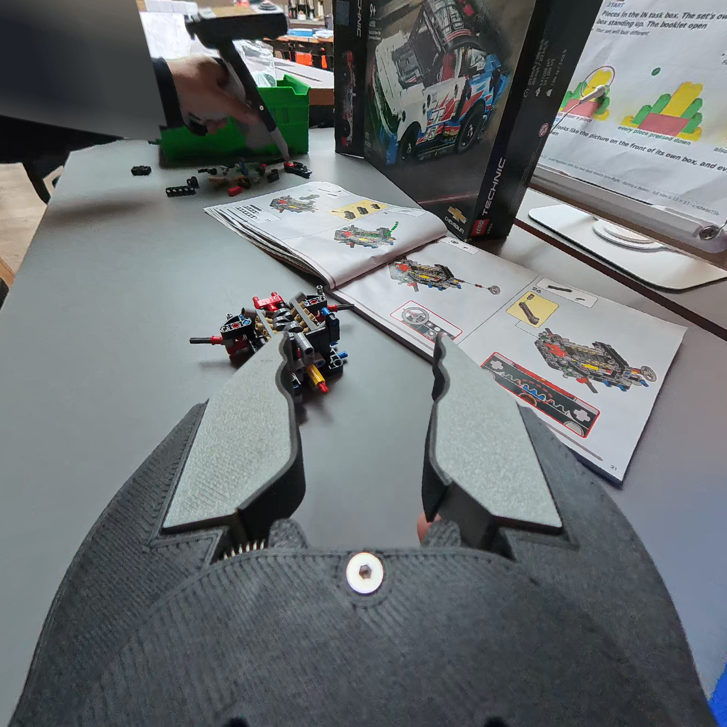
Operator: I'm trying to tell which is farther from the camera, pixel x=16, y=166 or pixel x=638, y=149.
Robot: Pixel x=16, y=166
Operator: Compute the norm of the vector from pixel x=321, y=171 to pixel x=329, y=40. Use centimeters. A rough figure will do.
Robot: Approximately 378 cm
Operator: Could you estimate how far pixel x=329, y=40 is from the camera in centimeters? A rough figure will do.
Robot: Approximately 302 cm
